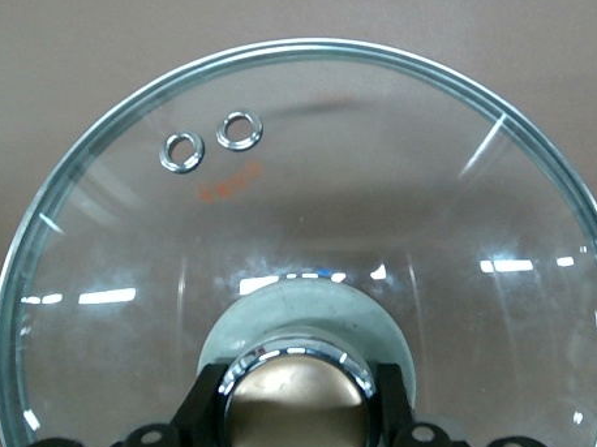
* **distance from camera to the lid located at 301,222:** 29 cm
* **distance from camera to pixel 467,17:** 28 cm
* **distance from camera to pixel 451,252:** 27 cm
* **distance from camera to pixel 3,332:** 20 cm
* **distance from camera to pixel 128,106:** 20 cm
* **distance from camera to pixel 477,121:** 20 cm
